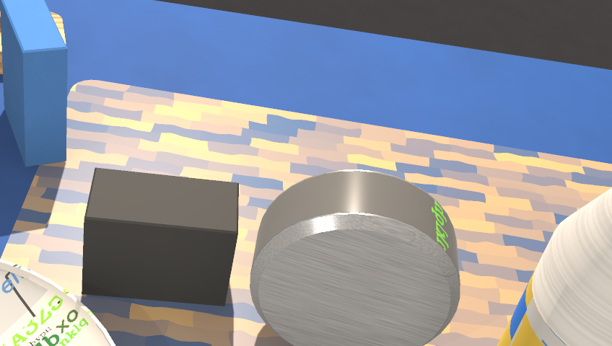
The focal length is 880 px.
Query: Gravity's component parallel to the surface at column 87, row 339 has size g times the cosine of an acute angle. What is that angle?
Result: 53 degrees
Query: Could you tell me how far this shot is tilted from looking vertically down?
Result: 51 degrees
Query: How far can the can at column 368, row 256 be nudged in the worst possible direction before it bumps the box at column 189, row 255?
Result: 0.8 centimeters
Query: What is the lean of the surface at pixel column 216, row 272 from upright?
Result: 0 degrees
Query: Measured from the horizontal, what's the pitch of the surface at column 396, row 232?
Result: 47 degrees
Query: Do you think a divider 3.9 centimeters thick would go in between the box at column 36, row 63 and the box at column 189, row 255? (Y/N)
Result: Y
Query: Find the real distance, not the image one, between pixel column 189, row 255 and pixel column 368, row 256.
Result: 8.1 centimeters
